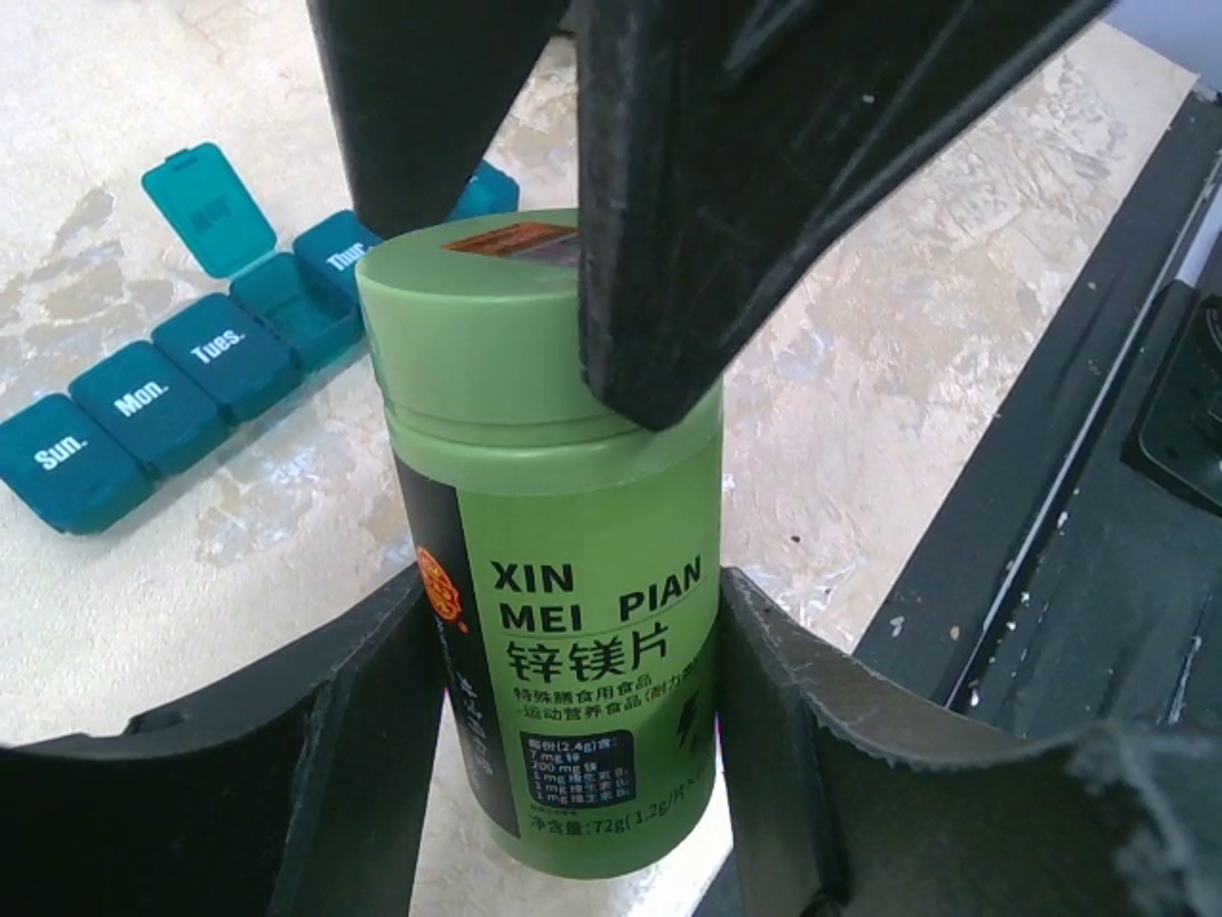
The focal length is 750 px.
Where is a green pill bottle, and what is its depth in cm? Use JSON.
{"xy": [566, 524], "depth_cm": 9.5}
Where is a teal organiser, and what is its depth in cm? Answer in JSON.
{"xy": [197, 190], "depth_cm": 24.4}
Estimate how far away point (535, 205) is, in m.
0.328
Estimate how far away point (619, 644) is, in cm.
10.6
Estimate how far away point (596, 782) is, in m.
0.117
